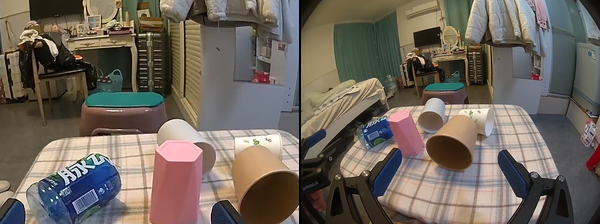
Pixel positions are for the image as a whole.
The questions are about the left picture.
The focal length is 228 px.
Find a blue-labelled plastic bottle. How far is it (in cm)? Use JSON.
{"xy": [75, 194], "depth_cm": 24.7}
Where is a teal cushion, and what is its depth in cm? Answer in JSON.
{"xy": [124, 100], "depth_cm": 87.3}
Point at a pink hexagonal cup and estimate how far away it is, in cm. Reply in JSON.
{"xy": [173, 185], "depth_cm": 23.3}
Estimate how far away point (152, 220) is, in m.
0.268
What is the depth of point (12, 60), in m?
2.398
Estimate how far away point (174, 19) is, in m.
0.889
